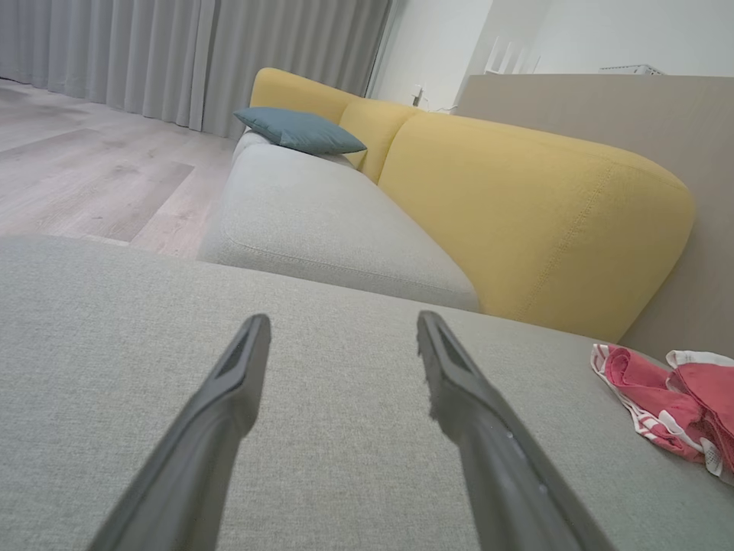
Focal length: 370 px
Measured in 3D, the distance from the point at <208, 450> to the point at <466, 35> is 227 cm.
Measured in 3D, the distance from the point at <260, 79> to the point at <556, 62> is 190 cm.
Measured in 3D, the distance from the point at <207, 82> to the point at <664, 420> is 384 cm.
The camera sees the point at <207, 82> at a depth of 326 cm.
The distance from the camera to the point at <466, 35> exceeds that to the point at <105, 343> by 164 cm.
